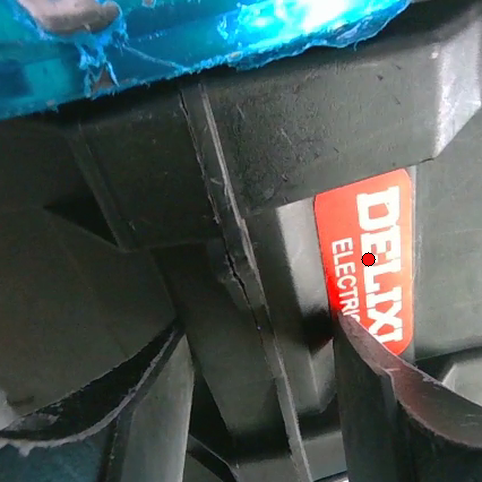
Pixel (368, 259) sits thirty-eight millimetres from the gripper's fingertips.
